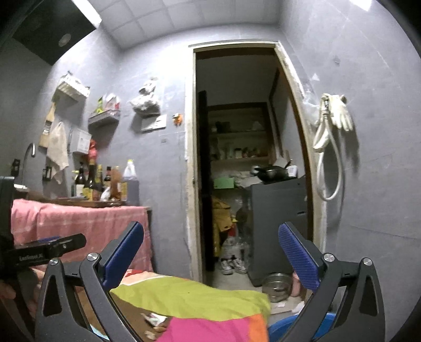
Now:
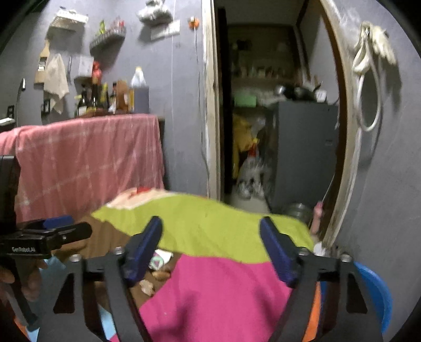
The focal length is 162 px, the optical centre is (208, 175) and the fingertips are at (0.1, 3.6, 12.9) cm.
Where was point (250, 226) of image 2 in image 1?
[221, 299]
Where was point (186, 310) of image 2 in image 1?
out of view
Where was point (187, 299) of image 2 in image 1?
out of view
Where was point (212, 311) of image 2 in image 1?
out of view
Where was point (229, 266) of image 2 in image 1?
[207, 325]
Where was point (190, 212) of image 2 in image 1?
[176, 288]
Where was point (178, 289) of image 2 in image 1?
[172, 337]
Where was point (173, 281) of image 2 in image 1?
[168, 332]
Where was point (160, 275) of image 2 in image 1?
[159, 329]
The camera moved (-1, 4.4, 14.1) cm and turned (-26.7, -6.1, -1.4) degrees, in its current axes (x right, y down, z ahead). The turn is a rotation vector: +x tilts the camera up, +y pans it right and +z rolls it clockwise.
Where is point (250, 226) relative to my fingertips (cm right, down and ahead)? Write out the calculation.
Same point in image 1: (221, 299)
Lens distortion: too large to triangulate
Depth by eye ≈ 27.6 cm
Right of the camera ≈ 7.5 cm
Down from the camera ≈ 9.2 cm
From the fingertips = (right, down, depth) − fingertips = (7.5, 9.2, 27.6) − (0.1, 3.6, 12.9) = (7.4, 5.6, 14.7) cm
Between the fingers? no
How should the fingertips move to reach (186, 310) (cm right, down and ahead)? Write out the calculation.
Same point in image 1: out of view, so can't triangulate
Depth by eye ≈ 13.5 cm
Right of the camera ≈ -2.5 cm
Down from the camera ≈ 15.5 cm
From the fingertips = (right, down, depth) − fingertips = (-2.5, 15.5, 13.5) − (0.1, 3.6, 12.9) = (-2.6, 11.9, 0.6) cm
Between the fingers? no
